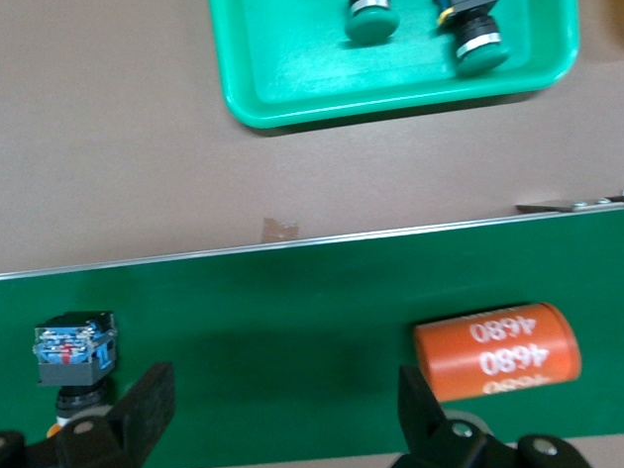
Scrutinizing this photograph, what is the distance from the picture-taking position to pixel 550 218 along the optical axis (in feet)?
0.768

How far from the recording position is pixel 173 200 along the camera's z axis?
0.316 m

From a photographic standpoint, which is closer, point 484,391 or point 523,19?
point 484,391

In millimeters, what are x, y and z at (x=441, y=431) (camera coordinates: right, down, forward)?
(35, 54, 104)

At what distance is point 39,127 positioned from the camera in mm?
316

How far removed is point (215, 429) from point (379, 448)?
112mm

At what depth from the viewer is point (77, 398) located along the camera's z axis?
24.6 cm

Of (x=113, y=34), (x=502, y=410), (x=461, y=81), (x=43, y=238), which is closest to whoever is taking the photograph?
(x=502, y=410)

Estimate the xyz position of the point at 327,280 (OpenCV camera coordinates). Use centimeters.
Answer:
(1.0, 3.0, 24.6)

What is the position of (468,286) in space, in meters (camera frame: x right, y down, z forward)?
(0.099, 0.033, 0.242)

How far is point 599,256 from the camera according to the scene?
23.5 centimetres

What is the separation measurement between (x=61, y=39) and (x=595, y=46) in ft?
1.359

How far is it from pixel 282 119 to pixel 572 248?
21.0 centimetres

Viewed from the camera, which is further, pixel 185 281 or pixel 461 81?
pixel 461 81

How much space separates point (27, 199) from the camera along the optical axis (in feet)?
1.062

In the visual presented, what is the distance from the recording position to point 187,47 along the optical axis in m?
0.301

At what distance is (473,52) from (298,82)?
5.03 inches

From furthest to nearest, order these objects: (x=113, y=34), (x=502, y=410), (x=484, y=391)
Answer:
(x=113, y=34) → (x=502, y=410) → (x=484, y=391)

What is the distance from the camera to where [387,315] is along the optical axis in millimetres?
246

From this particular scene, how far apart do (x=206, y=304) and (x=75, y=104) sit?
20.5cm

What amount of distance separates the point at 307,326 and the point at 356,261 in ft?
0.173

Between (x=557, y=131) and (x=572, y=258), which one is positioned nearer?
(x=572, y=258)

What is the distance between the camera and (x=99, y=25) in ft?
0.993
